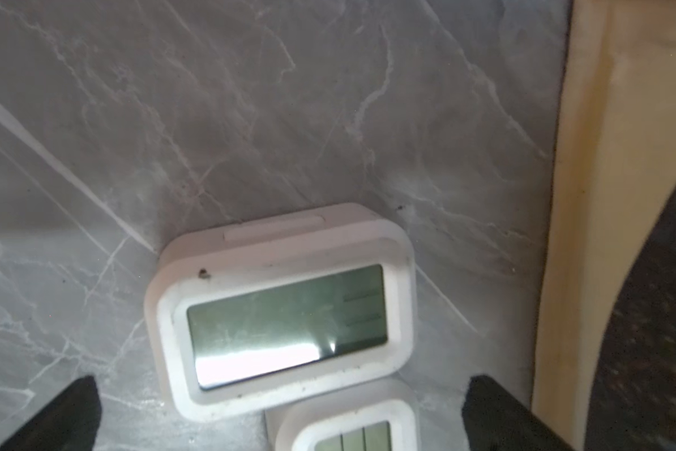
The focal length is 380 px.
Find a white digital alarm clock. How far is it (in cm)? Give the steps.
Location: (281, 315)
Opposite edges: (149, 337), (414, 281)
Span in pixels = sqrt((414 - 149)^2 + (337 - 281)^2) = 271 px
Actual span ≈ 8.7 cm
Distance from the camera = focal length * actual span / span in pixels = 380 * 8.7 / 271 = 12.2 cm
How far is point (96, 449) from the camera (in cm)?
14.7
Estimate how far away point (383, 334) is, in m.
0.130
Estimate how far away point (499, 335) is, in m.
0.174
